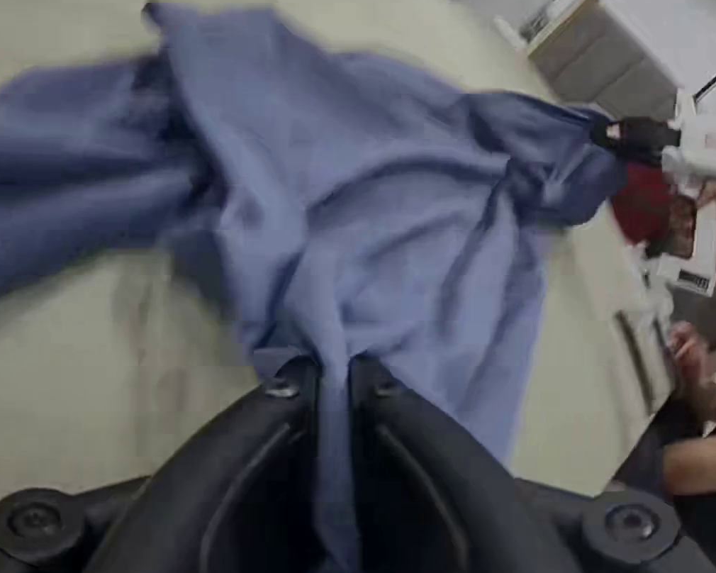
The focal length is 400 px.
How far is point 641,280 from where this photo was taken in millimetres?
769

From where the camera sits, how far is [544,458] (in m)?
0.28

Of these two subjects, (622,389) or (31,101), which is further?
(622,389)

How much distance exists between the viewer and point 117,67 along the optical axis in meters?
0.14

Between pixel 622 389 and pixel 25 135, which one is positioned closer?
pixel 25 135

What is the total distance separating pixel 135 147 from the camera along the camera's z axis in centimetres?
13.0

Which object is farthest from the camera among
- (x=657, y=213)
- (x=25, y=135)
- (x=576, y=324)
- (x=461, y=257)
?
(x=657, y=213)

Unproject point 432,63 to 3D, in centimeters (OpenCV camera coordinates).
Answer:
(10.7, -29.8, 48.4)

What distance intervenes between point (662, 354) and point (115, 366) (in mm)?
871

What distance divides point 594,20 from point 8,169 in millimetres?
1487

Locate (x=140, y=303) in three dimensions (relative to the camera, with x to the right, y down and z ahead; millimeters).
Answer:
(-74, 9, 126)

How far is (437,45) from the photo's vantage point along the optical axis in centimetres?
55.6

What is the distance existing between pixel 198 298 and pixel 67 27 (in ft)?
0.57

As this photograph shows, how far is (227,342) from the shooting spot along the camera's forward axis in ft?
0.47

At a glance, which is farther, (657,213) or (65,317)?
(657,213)

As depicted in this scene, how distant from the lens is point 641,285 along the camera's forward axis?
2.461 feet

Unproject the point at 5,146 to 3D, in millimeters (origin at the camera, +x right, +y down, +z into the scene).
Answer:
(-114, -37, 91)

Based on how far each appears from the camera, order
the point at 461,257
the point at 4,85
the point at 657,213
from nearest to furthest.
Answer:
1. the point at 4,85
2. the point at 461,257
3. the point at 657,213

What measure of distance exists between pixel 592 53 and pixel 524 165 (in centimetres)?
101.0

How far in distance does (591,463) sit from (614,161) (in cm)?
34.7

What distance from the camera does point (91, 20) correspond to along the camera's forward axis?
16.2 cm

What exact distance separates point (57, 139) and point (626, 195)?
1.06 m

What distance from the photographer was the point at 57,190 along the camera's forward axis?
4.27 inches
